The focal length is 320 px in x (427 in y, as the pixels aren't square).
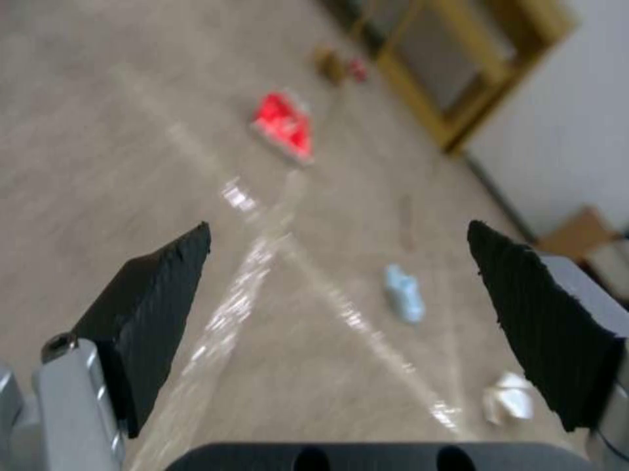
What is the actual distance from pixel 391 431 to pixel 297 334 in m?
0.212

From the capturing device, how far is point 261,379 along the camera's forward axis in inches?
17.31

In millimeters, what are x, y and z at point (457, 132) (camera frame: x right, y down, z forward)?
(864, -466, 1944)

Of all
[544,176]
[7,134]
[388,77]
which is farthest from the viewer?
[544,176]

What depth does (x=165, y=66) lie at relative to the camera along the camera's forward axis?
62.8 cm

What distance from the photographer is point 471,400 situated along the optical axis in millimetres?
768

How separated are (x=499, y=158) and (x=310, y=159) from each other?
80.70 inches

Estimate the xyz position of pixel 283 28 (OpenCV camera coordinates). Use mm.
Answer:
(-118, -565, 1163)

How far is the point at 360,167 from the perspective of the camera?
1.012 meters

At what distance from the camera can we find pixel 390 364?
635 millimetres

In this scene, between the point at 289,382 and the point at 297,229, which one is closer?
the point at 289,382

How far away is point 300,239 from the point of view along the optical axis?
0.642 metres

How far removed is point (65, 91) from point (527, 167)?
2660 millimetres

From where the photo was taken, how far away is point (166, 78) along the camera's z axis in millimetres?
613

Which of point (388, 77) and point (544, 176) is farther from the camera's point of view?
point (544, 176)

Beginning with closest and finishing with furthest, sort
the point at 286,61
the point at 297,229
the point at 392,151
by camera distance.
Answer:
the point at 297,229 → the point at 286,61 → the point at 392,151

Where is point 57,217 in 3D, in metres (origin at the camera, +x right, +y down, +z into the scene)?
(-0.302, -0.014, 0.369)

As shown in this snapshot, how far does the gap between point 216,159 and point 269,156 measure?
14.6 cm

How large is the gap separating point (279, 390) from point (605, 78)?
2602 millimetres

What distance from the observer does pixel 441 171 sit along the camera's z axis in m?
1.649

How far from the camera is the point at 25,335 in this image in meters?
0.302

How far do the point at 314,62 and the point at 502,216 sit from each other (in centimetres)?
167.1

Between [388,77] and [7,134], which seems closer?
[7,134]
